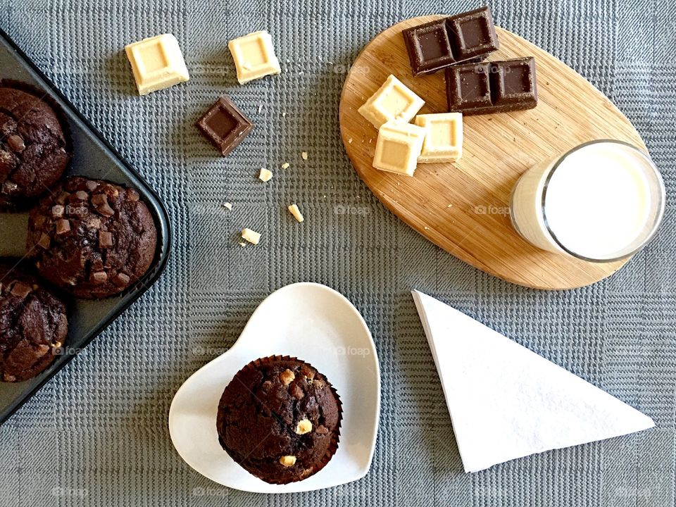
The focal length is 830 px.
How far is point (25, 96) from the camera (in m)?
0.48
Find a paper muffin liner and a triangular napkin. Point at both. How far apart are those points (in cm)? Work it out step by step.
Paper muffin liner: at (334, 434), depth ≈ 48.5 cm
Triangular napkin: at (514, 394), depth ≈ 51.1 cm
Offset in the image plane ≈ 11.2 cm
Depth offset = 51.1 - 48.5 = 2.6 cm
Distance = √(offset in the image plane² + depth offset²) = √(11.2² + 2.6²) = 11.5 cm
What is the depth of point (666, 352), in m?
0.53
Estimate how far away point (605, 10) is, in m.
0.52
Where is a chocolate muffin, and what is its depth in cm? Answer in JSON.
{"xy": [91, 237], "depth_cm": 47.2}
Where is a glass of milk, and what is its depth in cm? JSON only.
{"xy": [590, 201], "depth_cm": 47.0}
